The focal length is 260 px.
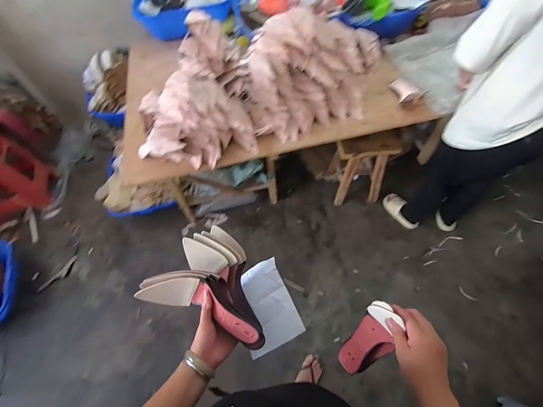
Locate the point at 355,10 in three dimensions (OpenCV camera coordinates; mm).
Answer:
(445, -1022, 1377)

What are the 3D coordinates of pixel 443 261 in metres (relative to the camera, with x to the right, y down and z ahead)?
(1.008, 0.342, 1.521)

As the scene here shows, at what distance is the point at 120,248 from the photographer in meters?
1.674

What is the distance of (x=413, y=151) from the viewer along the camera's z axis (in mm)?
2128

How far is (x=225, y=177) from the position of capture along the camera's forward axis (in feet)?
5.198

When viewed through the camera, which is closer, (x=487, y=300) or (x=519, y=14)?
(x=519, y=14)

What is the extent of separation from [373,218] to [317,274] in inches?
21.96

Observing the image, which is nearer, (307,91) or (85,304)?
(307,91)

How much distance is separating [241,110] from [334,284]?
42.81 inches

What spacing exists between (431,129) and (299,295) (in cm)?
162.6

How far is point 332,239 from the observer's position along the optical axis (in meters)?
1.740

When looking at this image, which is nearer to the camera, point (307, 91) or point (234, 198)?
point (307, 91)

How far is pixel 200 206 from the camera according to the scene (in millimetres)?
1707

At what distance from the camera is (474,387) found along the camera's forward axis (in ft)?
4.159

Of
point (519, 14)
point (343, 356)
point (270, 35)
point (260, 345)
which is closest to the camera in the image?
point (260, 345)

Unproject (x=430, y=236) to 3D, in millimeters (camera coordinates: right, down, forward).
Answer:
(1014, 213, 1661)

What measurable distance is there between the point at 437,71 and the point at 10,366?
2.653 meters

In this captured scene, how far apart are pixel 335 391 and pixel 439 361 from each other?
1.100 m

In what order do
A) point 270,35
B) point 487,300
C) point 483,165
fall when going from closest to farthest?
point 270,35 → point 483,165 → point 487,300

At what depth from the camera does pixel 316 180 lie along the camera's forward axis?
2.033 m

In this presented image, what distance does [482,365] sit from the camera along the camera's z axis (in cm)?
127.4

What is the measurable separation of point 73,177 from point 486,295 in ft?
9.454

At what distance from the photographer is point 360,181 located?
195.5 cm
